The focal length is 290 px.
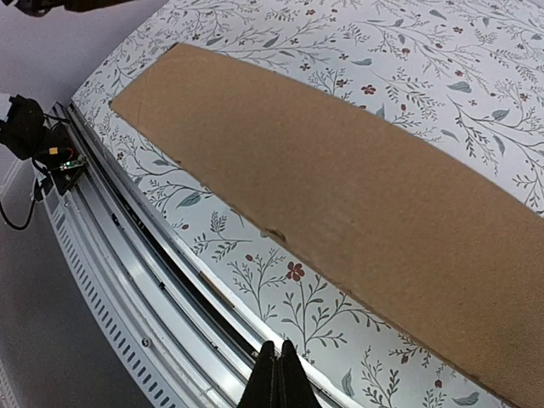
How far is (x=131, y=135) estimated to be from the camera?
403 millimetres

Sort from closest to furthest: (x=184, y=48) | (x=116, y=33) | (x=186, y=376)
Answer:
(x=184, y=48), (x=186, y=376), (x=116, y=33)

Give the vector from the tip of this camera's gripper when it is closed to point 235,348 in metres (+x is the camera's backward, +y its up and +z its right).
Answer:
(-0.167, -0.091, -0.038)

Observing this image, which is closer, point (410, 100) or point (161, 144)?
point (161, 144)

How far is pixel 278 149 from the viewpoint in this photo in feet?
0.350

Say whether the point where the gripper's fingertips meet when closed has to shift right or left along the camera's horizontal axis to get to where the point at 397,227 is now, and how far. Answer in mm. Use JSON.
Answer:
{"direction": "right", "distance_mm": 39}

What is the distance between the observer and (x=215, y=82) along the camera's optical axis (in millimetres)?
129

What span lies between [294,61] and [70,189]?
412 millimetres

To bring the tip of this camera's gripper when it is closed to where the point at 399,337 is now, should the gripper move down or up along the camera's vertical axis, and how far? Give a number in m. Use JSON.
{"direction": "down", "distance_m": 0.070}

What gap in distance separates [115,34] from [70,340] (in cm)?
65.6

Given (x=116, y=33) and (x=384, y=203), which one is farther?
(x=116, y=33)

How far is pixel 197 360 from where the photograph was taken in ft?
0.863

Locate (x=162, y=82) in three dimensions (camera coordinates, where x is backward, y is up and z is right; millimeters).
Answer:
(-140, 64, -60)

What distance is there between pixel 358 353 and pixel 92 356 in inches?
13.02

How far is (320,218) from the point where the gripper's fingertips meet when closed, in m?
0.050

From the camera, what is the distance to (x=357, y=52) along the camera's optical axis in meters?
0.345

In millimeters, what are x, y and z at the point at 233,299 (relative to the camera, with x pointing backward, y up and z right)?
(-278, -97, -40)

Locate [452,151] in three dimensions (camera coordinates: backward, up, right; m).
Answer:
(-0.267, 0.054, 0.192)

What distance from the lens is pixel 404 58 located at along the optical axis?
1.061 feet

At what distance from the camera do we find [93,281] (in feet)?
1.086

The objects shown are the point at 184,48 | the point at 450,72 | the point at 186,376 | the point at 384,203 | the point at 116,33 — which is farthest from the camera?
the point at 116,33

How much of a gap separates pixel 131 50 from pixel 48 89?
0.238 m

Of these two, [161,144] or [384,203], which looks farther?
[161,144]

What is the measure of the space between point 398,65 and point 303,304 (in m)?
0.309

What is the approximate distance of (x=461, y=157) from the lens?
0.861 ft

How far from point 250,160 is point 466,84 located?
0.336 meters

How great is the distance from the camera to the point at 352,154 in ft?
0.326
